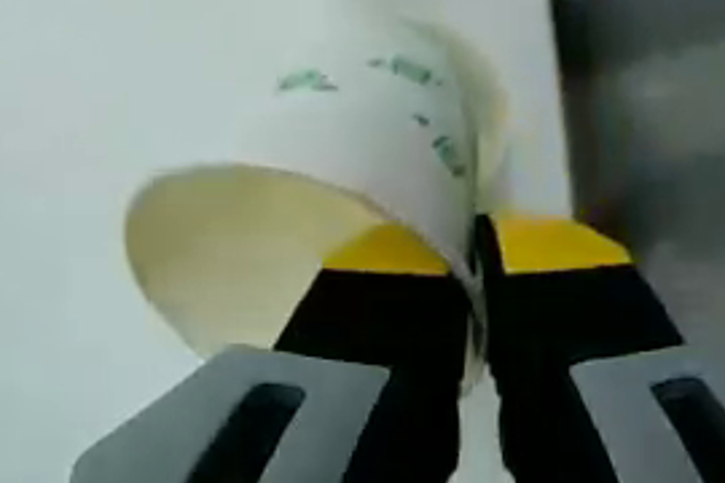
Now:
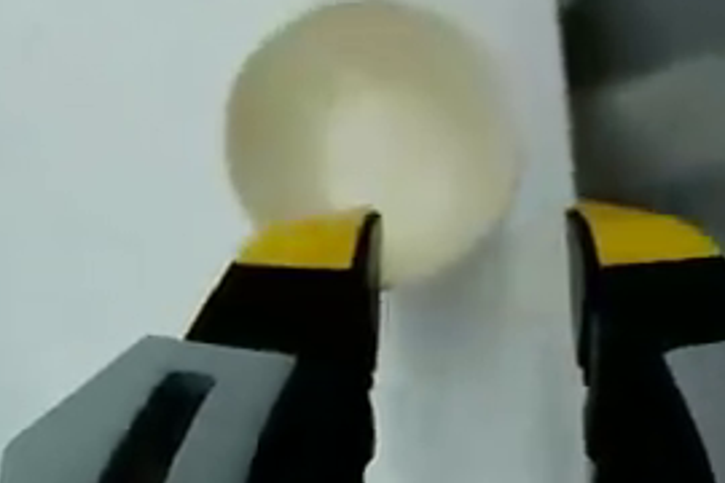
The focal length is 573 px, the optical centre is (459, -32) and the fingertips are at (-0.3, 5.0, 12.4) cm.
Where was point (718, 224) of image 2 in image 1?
[713, 204]
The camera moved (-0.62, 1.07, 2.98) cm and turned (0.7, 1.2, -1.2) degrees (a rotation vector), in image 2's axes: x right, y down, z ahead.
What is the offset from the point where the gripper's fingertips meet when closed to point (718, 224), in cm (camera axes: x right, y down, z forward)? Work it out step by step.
In image 1: (713, 204)
Lens distortion: too large to triangulate
Estimated depth ≈ 20.3 cm
Right of the camera ≈ 10.7 cm
Down from the camera ≈ 10.6 cm
Offset = (right, down, depth) − fingertips = (10.7, 10.6, 20.3) − (-0.3, 5.0, 12.4) = (11.0, 5.6, 7.9) cm
Between the fingers? no
